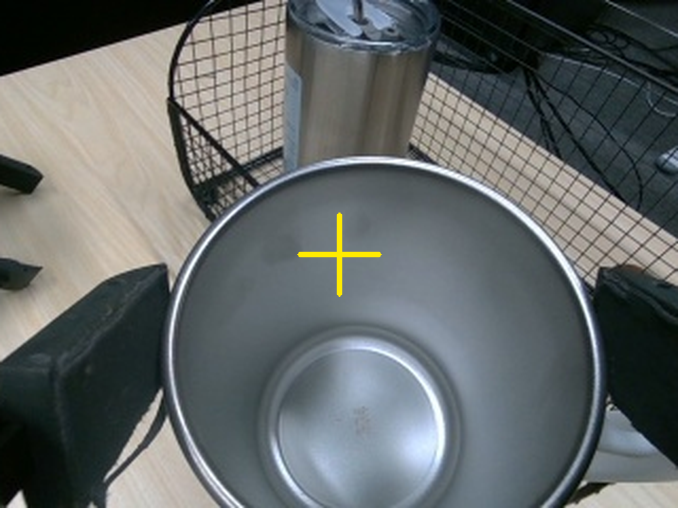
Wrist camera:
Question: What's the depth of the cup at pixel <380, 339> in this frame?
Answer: Around 12.2 cm.

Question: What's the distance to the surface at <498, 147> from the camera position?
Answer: Around 46.5 cm.

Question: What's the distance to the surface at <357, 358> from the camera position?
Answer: Around 12.1 cm.

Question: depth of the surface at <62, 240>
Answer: Around 35.3 cm.

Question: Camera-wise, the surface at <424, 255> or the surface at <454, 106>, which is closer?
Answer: The surface at <424, 255>.

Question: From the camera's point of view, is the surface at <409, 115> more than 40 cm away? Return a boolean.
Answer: False

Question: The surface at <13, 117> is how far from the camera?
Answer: Around 42.8 cm.

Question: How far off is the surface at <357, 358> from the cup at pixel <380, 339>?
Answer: Around 0.8 cm.

